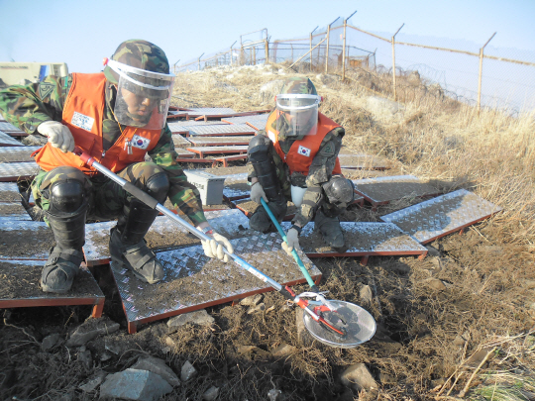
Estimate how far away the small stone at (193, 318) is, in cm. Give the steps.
Edge pixels: (167, 322), (214, 319)
Real span ≈ 30.2 cm
Span in the image = √((214 − 167)² + (322 − 319)²) = 47 px
Focal length ≈ 350 px
Depth = focal length × real span / span in the image = 350 × 30.2 / 47 = 224.9 cm
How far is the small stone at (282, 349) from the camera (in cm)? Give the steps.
Edge pixels: (272, 353), (295, 346)
Real span ≈ 15.0 cm
Span in the image = √((295 − 272)² + (353 − 346)²) = 24 px
Depth = focal length × real span / span in the image = 350 × 15.0 / 24 = 218.8 cm
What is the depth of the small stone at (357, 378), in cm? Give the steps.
Edge pixels: (340, 378), (374, 378)
Real span ≈ 19.8 cm
Span in the image = 374 − 340 = 34 px
Depth = focal length × real span / span in the image = 350 × 19.8 / 34 = 203.8 cm
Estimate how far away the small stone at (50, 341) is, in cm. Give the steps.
Edge pixels: (40, 347), (60, 336)
Real span ≈ 12.8 cm
Span in the image = √((60 − 40)² + (347 − 336)²) = 23 px
Depth = focal length × real span / span in the image = 350 × 12.8 / 23 = 194.8 cm
